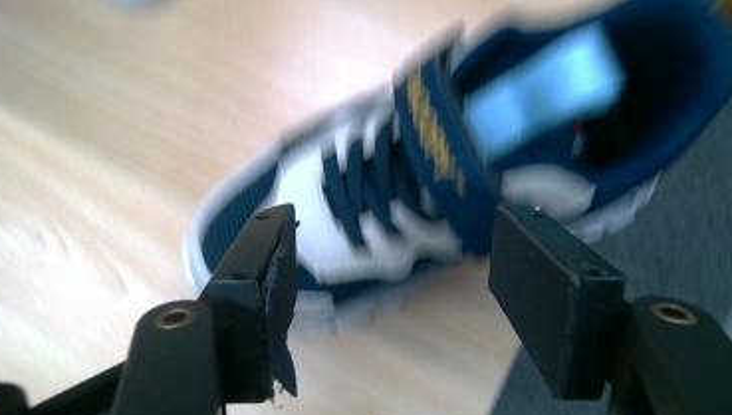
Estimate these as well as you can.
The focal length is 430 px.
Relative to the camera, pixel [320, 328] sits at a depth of 20.7 cm.
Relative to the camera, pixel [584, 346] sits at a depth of 7.2 cm.
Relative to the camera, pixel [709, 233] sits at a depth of 83.7 cm.
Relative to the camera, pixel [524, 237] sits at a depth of 8.6 cm.
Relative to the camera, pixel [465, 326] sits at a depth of 20.7 cm.
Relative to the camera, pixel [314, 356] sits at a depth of 20.5 cm.
